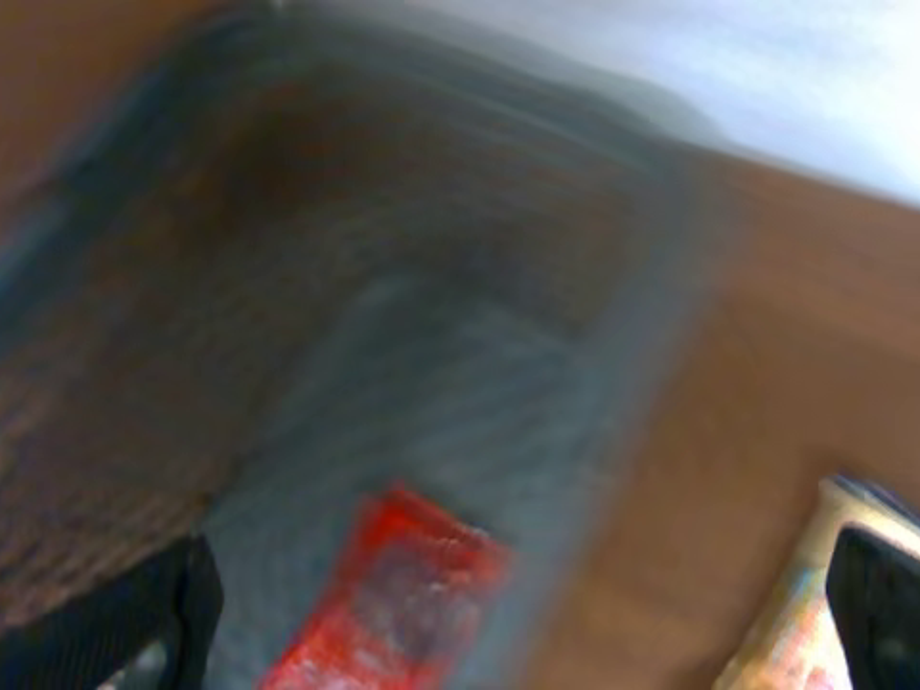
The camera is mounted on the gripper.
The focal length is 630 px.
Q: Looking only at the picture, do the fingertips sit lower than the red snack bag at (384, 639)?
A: No.
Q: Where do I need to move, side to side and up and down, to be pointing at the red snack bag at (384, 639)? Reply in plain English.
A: To aim the arm at the red snack bag at (384, 639), jog it 104 millimeters left and 316 millimeters down.
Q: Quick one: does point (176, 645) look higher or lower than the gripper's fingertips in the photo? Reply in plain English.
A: Point (176, 645) is lower in the photo.
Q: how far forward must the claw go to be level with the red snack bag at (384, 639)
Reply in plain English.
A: The forward offset of the red snack bag at (384, 639) from the gripper's fingertips along the tool axis is 239 millimeters.
